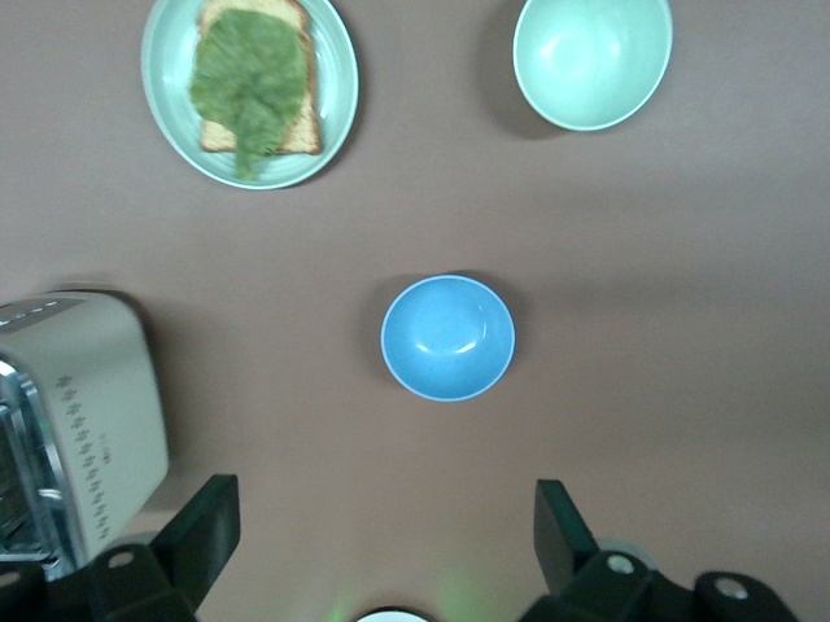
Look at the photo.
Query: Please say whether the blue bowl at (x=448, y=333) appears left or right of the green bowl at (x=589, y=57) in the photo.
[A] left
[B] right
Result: A
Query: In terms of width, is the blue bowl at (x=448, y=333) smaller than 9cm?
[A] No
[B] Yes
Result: A
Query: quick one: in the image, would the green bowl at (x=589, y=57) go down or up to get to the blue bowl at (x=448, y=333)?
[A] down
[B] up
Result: A
